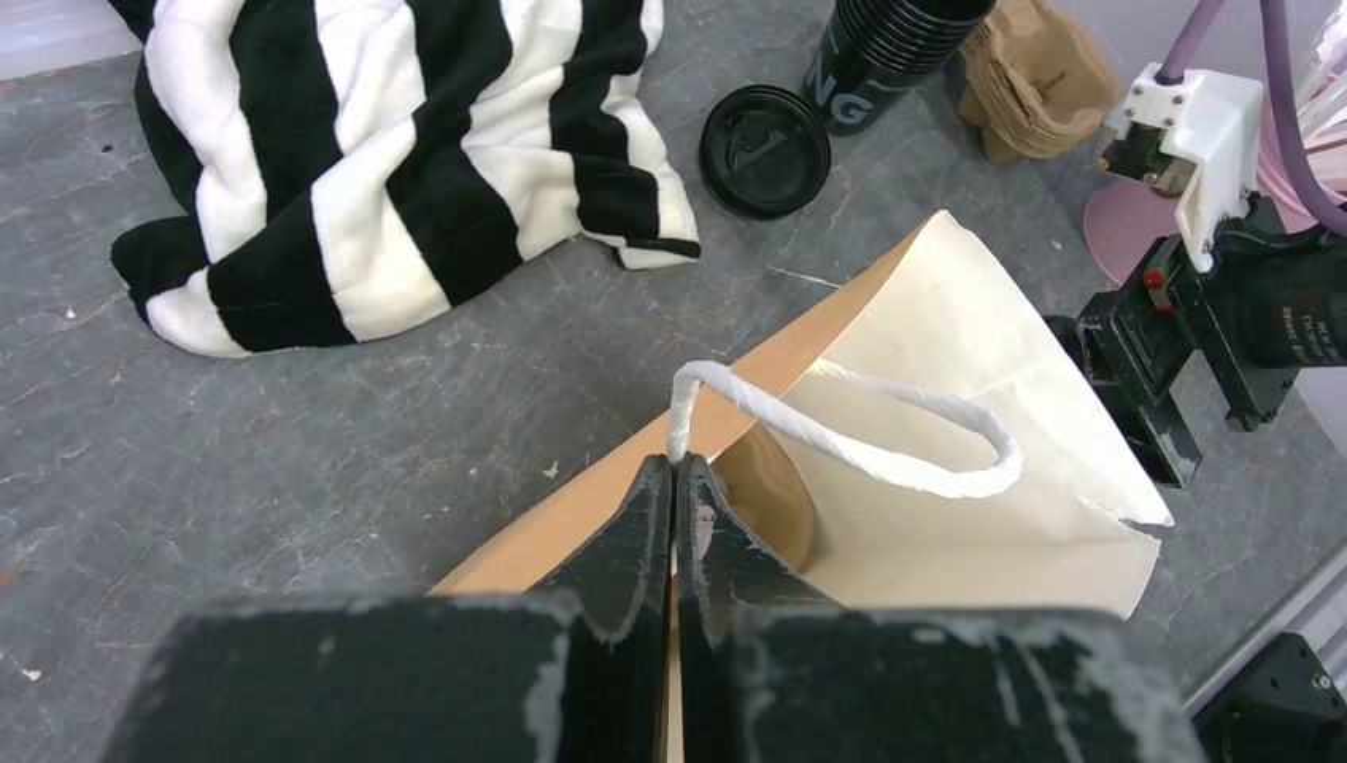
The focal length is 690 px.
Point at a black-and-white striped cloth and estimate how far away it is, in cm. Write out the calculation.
Pixel: (394, 139)
Edges: (165, 178), (679, 178)
Apparent size = 679 - 165 = 514 px
Real size ≈ 30.2 cm
Depth = focal length × real size / apparent size = 690 × 30.2 / 514 = 40.5 cm
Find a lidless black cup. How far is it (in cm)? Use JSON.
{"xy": [890, 40], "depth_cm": 43.2}
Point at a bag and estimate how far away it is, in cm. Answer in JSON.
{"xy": [933, 325], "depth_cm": 22.1}
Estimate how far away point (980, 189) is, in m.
0.56
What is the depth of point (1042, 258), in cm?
56.3
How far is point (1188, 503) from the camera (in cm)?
53.5
